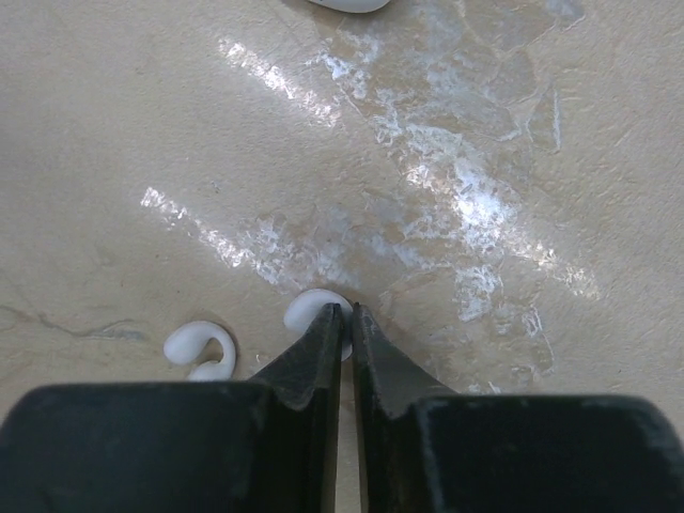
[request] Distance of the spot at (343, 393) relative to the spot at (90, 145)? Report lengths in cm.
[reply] About 13.8 cm apart.
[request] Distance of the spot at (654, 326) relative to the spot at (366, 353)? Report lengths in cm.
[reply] About 11.6 cm apart.
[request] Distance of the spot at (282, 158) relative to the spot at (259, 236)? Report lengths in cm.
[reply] About 3.0 cm apart.
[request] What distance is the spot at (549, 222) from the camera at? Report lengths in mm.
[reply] 148 mm, roughly.
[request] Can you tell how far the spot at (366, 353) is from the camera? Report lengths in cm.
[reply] Its depth is about 9.7 cm.
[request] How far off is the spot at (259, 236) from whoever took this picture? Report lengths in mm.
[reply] Looks like 159 mm.
